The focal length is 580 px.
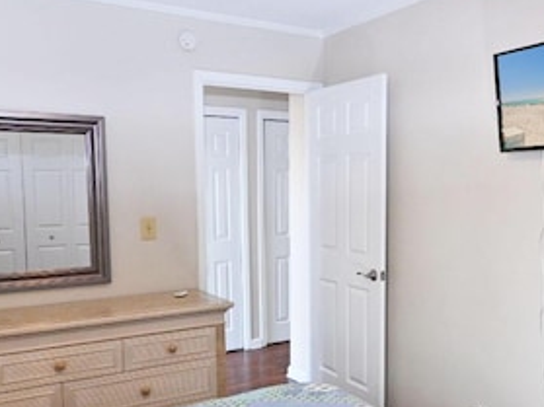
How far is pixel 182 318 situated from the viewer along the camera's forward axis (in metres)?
2.90

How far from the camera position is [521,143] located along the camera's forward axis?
2.38 metres

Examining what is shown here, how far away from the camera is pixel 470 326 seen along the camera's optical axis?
2728 millimetres

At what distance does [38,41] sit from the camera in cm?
300

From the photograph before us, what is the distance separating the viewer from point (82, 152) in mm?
3098

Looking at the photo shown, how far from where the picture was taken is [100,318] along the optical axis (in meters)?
2.70

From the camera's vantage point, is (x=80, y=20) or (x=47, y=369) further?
(x=80, y=20)

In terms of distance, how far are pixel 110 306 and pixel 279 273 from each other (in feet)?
7.66

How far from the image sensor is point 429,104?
9.73ft

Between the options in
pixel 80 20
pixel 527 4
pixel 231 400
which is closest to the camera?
pixel 231 400

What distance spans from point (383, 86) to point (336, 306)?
136cm

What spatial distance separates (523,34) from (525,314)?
122 cm

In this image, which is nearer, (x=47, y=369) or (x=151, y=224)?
(x=47, y=369)

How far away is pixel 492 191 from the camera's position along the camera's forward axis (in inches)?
103

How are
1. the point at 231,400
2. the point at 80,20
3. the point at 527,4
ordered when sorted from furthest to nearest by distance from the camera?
the point at 80,20 > the point at 527,4 > the point at 231,400

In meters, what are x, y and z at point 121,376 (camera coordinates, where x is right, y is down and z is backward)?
(-0.70, 0.83, -2.77)

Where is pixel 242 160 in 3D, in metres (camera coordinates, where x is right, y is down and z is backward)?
(-0.23, -0.35, -4.92)

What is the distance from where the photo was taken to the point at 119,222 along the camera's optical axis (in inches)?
126

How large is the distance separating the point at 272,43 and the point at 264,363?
8.08ft

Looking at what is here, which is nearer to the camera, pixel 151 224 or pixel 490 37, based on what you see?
pixel 490 37

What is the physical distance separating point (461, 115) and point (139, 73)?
1.71m

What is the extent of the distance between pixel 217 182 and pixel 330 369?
74.3 inches

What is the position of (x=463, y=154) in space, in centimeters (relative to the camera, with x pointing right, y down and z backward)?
(94, -23, -276)
